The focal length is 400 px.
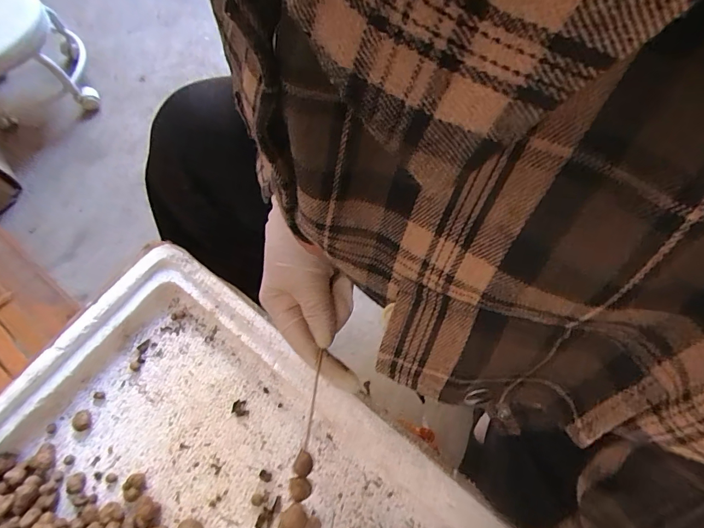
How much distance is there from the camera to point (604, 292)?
0.406 feet

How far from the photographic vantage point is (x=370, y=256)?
0.584 feet

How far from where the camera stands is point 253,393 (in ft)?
1.174

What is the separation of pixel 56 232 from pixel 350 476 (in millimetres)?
904

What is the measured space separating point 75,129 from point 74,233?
29.0 cm

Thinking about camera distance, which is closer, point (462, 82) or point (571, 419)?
point (462, 82)

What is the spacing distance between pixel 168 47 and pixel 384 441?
1186 millimetres

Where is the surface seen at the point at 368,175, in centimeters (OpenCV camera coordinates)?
(0.6, -3.4, 15.7)

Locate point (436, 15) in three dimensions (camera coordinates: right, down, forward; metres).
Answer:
(0.016, -0.048, 0.081)

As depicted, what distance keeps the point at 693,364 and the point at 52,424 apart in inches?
17.72

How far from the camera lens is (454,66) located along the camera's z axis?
0.286 ft

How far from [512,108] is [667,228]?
1.99 inches

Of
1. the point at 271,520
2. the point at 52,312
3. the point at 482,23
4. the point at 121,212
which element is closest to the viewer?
the point at 482,23

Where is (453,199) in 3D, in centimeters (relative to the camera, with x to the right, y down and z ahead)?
(3.5, -2.2, 14.2)

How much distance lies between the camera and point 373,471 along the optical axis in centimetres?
33.1

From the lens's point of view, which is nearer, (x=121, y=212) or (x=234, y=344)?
(x=234, y=344)

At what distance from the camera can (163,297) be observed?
38.8cm

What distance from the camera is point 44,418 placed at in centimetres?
34.1

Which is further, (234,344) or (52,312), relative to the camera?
(52,312)

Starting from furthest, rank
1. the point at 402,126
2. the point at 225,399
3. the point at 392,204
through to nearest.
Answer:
the point at 225,399 > the point at 392,204 > the point at 402,126

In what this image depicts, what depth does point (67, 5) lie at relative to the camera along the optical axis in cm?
114.9

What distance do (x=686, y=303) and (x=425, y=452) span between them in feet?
0.737

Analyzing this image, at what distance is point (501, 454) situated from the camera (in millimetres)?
539
